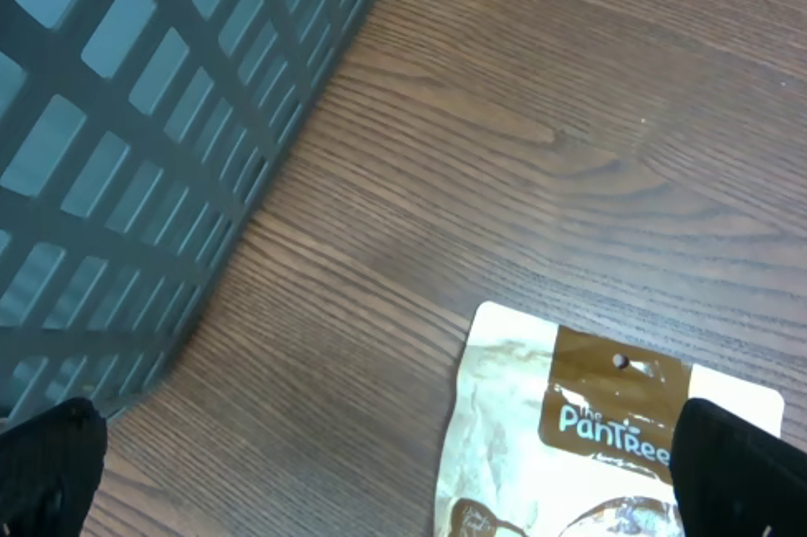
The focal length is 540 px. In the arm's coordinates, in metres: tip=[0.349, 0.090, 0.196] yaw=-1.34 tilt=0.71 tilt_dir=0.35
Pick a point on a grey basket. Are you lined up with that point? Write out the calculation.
Grey basket: at (88, 76)
Where the gripper would land if lowered vertically: (413, 396)
Error right in the picture ≈ -0.078 m
Error up in the picture ≈ 0.084 m
Picture right, in the arm's axes = (cos(yaw), sin(yaw)) = (cos(-1.34), sin(-1.34)) = (0.229, -0.973)
Picture up, in the arm's axes = (-sin(yaw), cos(yaw)) = (0.973, 0.229)
Move = error right × picture right + error up × picture up = -0.078 × (0.229, -0.973) + 0.084 × (0.973, 0.229) = (0.064, 0.095) m
Target = tip + move = (0.349, 0.090) + (0.064, 0.095) = (0.413, 0.185) m
Length of the move = √(0.064² + 0.095²) = 0.115 m
Lined up (within 0.02 m)? 0.115 ≥ 0.02, so no
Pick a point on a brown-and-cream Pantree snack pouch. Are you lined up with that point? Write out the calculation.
Brown-and-cream Pantree snack pouch: at (569, 399)
Where the gripper would land if lowered vertically: (413, 396)
Error right in the picture ≈ 0.078 m
Error up in the picture ≈ 0.000 m
Picture right, in the arm's axes = (cos(yaw), sin(yaw)) = (cos(-1.34), sin(-1.34)) = (0.229, -0.973)
Picture up, in the arm's axes = (-sin(yaw), cos(yaw)) = (0.973, 0.229)
Move = error right × picture right + error up × picture up = 0.078 × (0.229, -0.973) + 0.000 × (0.973, 0.229) = (0.018, -0.076) m
Target = tip + move = (0.349, 0.090) + (0.018, -0.076) = (0.367, 0.014) m
Length of the move = √(0.018² + (-0.076)²) = 0.078 m
Lined up (within 0.02 m)? 0.078 ≥ 0.02, so no
